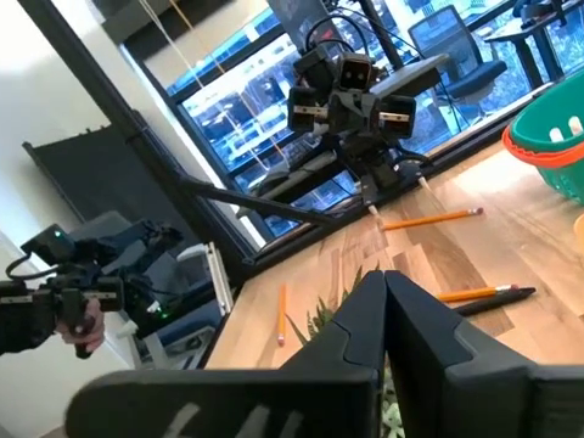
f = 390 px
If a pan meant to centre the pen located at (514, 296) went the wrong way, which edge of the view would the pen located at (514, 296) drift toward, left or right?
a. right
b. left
a
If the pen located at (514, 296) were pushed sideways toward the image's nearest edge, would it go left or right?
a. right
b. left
a
